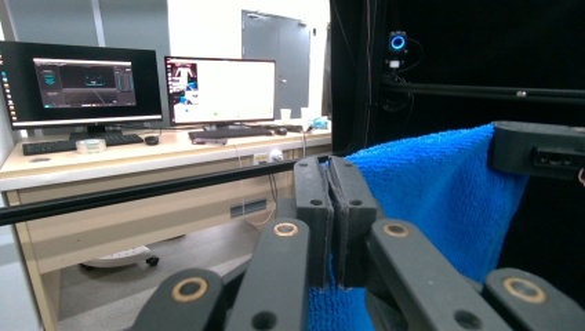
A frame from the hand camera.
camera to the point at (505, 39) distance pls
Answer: 1.04 meters.
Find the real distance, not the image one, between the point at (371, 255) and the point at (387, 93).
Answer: 1.45 meters.
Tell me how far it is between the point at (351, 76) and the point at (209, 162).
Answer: 0.75 meters.
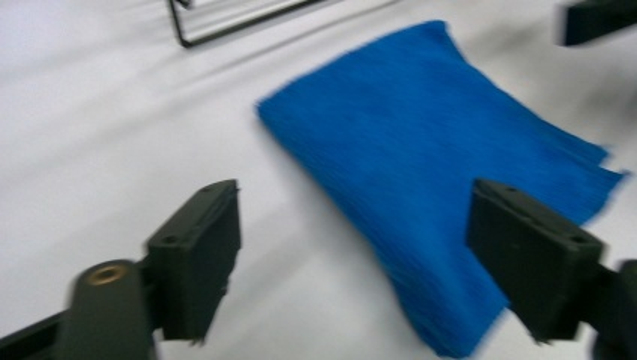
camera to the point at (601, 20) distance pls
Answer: 0.16 meters.
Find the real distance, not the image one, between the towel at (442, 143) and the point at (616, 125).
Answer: 0.16 meters.
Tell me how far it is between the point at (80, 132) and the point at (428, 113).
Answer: 0.19 meters.
